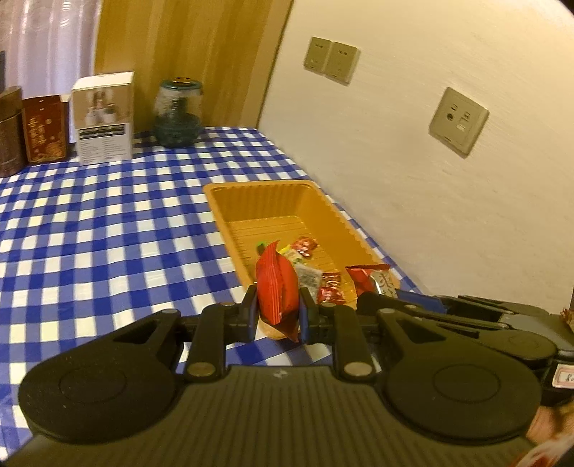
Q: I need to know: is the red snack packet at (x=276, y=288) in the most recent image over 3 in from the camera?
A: yes
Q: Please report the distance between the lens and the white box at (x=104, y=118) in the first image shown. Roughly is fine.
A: 17 in
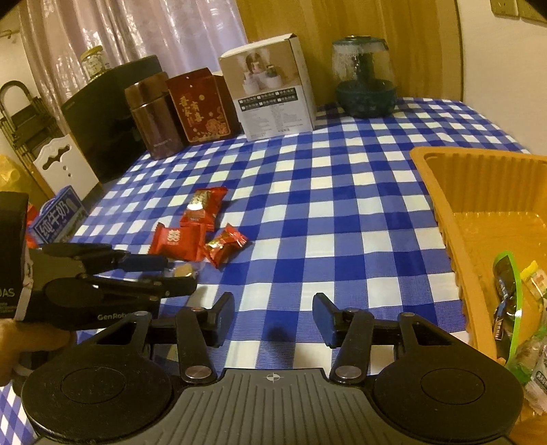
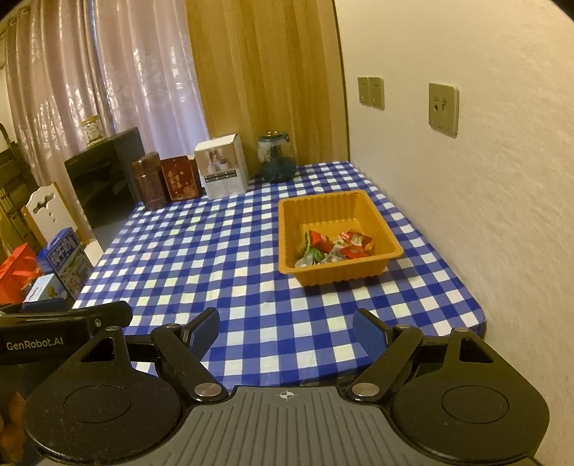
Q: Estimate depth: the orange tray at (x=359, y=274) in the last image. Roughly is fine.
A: 18 in
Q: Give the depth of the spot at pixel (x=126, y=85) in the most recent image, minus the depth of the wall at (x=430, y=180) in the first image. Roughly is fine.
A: 37 in
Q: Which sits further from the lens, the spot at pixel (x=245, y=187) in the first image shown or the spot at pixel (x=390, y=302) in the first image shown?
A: the spot at pixel (x=245, y=187) in the first image shown
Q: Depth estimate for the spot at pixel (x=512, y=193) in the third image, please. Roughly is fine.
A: 10 in
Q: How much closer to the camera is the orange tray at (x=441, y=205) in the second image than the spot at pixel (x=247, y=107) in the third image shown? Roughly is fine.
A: 27 in
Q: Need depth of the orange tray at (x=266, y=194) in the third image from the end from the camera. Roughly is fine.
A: 18 in
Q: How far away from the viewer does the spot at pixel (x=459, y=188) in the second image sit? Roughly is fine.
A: 8 in
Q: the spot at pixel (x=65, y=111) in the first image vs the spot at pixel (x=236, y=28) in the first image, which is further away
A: the spot at pixel (x=236, y=28) in the first image
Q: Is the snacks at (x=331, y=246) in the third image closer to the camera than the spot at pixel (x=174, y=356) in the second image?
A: no
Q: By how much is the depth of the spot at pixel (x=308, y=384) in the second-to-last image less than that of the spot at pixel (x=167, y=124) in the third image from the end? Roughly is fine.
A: 20 in
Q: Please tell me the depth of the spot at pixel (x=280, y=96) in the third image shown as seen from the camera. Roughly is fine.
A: 33 in
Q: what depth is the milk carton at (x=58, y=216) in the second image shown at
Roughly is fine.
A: 26 in
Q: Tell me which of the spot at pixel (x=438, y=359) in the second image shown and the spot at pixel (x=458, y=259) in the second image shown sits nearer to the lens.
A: the spot at pixel (x=438, y=359) in the second image shown
